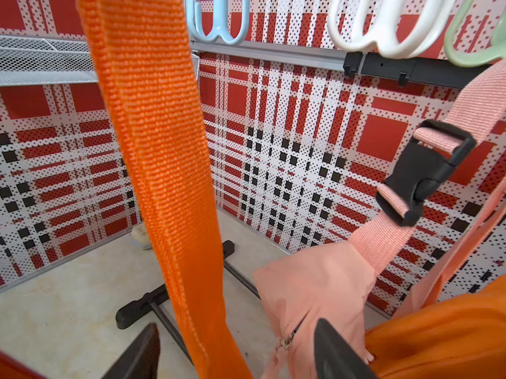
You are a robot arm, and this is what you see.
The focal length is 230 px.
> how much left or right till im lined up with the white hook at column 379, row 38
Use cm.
Compared with the fingertips, the white hook at column 379, row 38 sits off to the side by 10.0 centimetres to the right.
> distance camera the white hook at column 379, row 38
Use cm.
Along the camera's viewing axis, the white hook at column 379, row 38 is 16.1 centimetres out.
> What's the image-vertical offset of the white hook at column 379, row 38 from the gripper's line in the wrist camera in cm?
The TCP, moving up or down in the tool frame to center on the white hook at column 379, row 38, needs to go 11.2 centimetres up.
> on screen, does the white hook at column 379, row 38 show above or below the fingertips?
In the photo, the white hook at column 379, row 38 is above the fingertips.
